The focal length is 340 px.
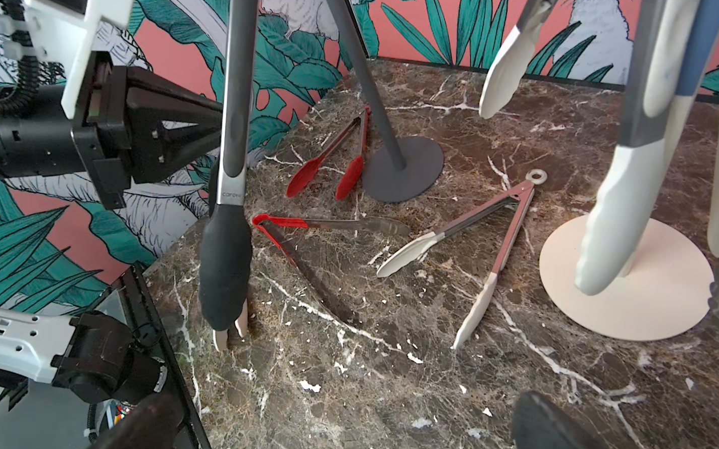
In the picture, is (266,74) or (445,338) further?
(266,74)

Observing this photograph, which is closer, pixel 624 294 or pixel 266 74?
pixel 624 294

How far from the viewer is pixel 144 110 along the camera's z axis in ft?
0.718

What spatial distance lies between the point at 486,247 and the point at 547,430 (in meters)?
0.379

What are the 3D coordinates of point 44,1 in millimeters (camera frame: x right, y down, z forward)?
(-163, -108, 162)

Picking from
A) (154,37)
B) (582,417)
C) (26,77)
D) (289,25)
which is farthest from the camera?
(289,25)

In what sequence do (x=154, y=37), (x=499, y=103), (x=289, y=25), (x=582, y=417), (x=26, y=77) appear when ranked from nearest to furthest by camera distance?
(x=26, y=77) → (x=499, y=103) → (x=582, y=417) → (x=154, y=37) → (x=289, y=25)

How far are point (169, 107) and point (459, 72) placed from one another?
1.908 ft

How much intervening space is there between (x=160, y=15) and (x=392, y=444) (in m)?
0.728

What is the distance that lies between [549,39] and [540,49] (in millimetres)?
22

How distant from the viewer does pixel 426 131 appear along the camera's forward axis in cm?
60.9

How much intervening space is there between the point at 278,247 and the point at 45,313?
0.520m

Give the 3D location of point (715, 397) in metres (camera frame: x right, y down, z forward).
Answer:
(0.288, 0.131, 0.298)

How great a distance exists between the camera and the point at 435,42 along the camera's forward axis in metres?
0.717

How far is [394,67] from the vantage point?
0.771 m

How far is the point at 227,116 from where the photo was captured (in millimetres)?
206

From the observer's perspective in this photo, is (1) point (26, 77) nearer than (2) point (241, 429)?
Yes

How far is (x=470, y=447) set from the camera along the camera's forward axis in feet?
1.097

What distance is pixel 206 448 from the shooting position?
428mm

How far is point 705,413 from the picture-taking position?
295mm

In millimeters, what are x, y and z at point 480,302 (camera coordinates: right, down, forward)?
(127, 77, 371)

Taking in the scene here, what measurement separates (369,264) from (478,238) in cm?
15.2

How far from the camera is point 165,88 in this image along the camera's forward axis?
24.1 centimetres
